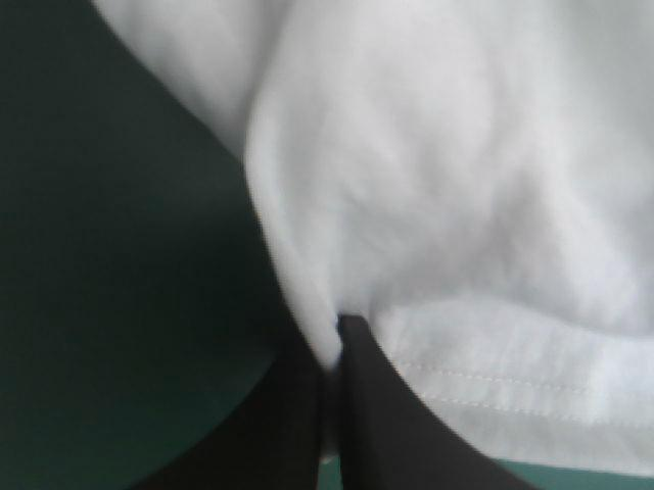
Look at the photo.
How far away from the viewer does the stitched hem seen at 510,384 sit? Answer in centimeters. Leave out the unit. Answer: 12.1
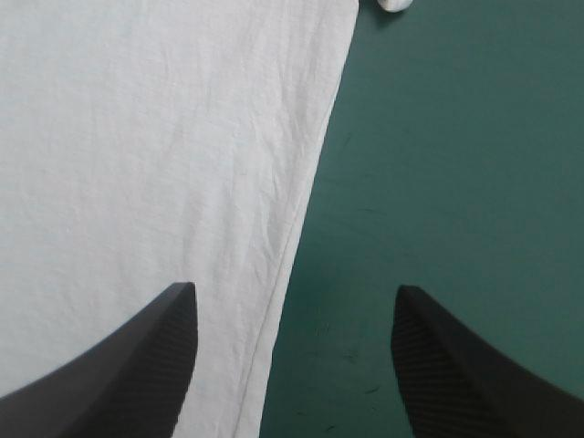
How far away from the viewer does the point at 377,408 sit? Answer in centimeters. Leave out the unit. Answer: 26.4
